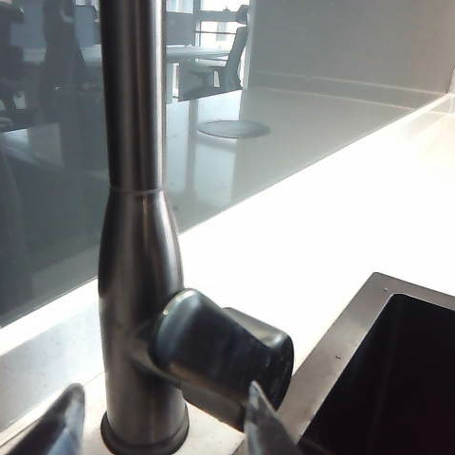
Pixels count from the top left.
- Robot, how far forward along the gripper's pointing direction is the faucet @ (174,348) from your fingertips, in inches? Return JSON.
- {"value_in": 0.7}
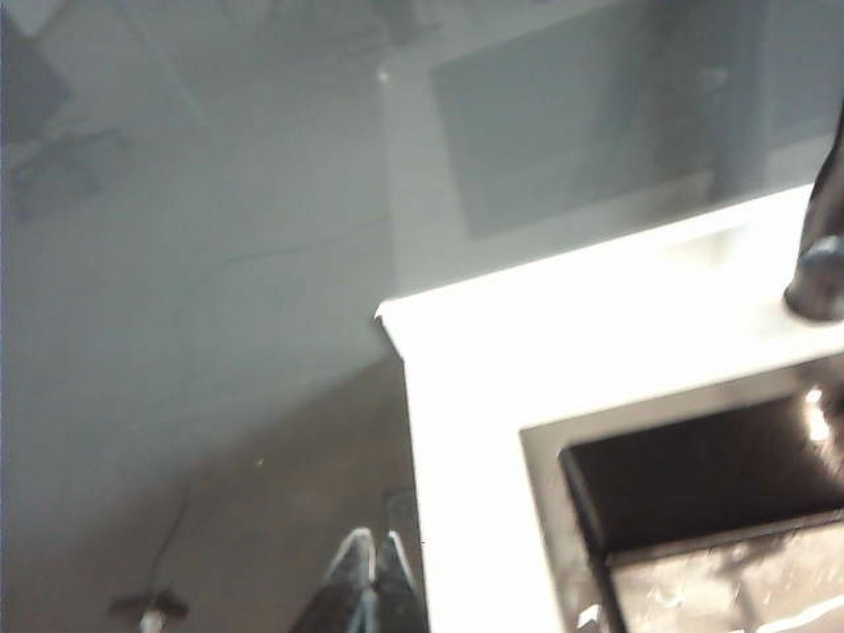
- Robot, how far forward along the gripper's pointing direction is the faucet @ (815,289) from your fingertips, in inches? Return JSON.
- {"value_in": 12.6}
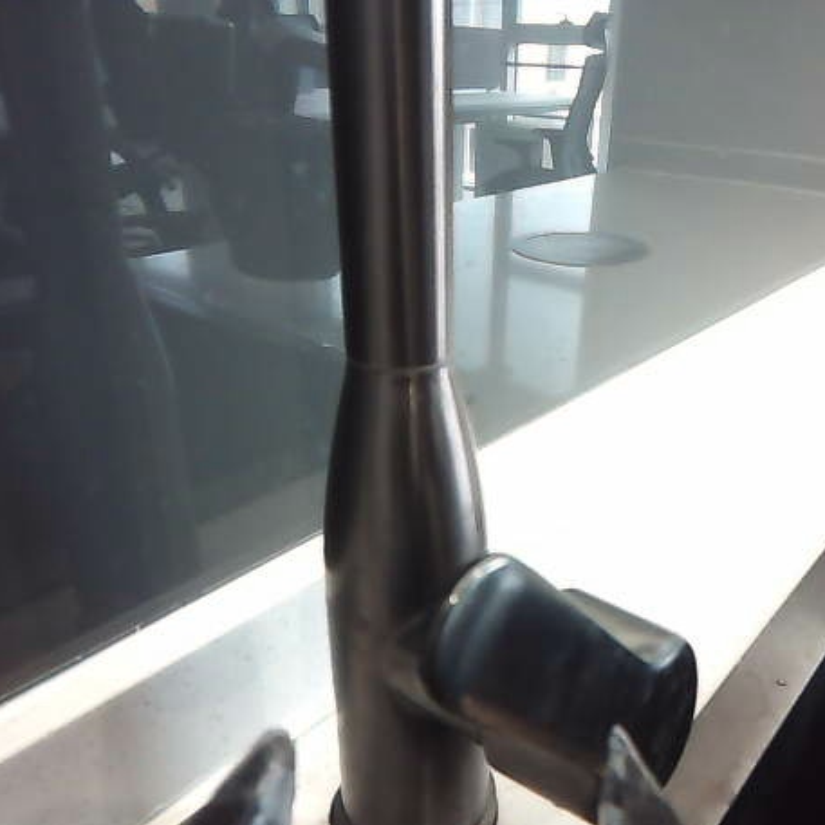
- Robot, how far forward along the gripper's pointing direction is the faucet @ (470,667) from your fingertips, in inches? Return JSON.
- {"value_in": 2.3}
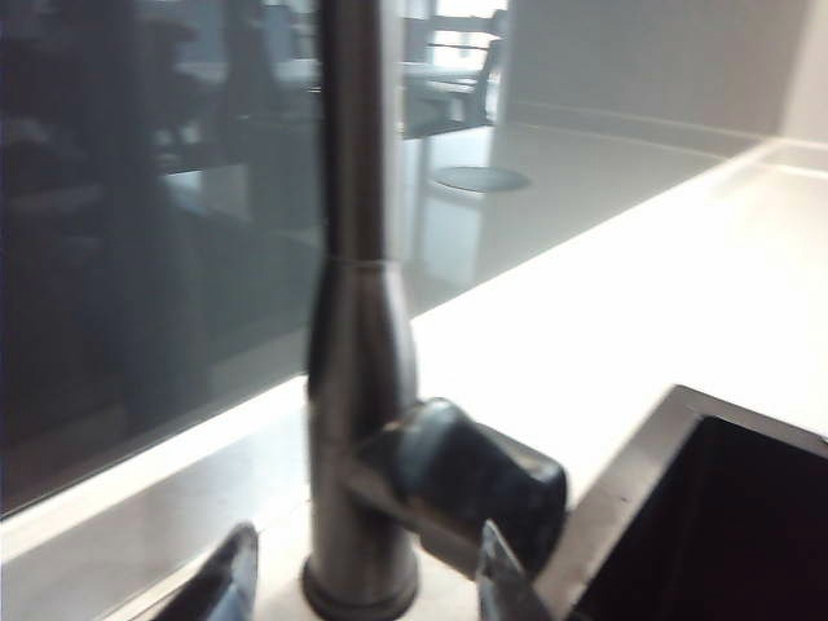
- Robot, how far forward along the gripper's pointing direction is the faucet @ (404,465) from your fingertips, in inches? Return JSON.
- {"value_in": 2.8}
